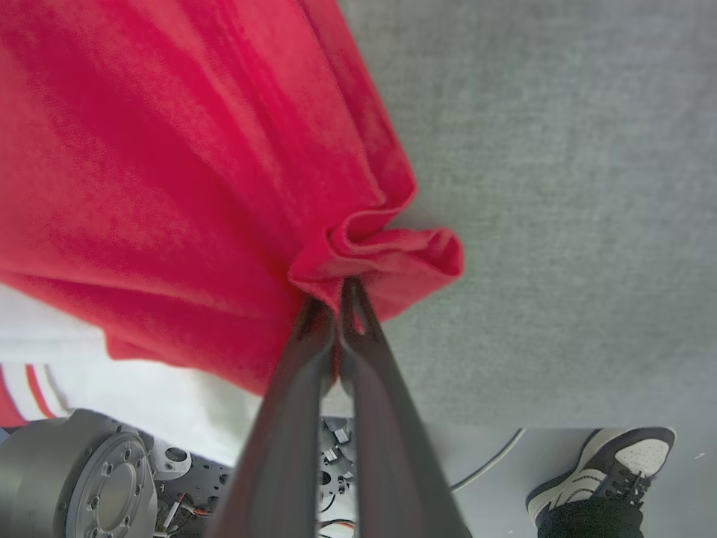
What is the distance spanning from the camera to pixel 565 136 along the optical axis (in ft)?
0.285

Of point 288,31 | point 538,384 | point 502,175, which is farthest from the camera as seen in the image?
point 538,384

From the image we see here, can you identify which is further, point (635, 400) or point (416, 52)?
point (635, 400)

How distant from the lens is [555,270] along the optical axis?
0.104 m

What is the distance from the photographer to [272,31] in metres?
0.071

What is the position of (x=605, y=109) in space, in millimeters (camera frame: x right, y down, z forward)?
(56, -36, 85)

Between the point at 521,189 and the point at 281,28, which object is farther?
the point at 521,189

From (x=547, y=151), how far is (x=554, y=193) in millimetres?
11

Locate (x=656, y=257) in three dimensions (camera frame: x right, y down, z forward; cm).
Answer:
(8.0, -0.3, 10.1)

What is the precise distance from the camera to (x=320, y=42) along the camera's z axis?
7.1cm

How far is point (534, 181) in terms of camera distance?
0.092 meters

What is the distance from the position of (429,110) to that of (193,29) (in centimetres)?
5.4

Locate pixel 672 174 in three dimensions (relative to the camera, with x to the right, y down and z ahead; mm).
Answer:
(77, -23, 91)

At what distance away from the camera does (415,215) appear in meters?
0.093

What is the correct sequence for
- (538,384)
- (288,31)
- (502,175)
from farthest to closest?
(538,384) > (502,175) > (288,31)

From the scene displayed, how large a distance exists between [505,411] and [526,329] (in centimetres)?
3.5

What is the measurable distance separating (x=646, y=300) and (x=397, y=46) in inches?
3.86

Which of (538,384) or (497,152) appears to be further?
(538,384)

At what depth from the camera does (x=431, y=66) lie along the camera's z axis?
0.079 meters

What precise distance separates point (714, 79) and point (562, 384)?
0.300 ft

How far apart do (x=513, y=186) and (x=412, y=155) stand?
1.07 inches

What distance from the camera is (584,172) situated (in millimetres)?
91

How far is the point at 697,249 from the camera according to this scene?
100 millimetres
